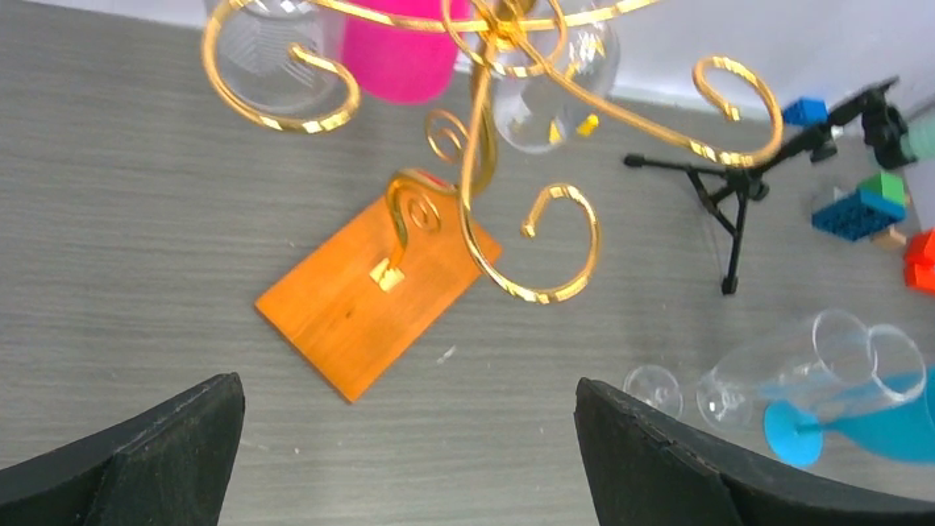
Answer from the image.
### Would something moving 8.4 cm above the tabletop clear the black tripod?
No.

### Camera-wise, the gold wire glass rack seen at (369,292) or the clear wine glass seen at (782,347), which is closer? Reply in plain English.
It's the clear wine glass.

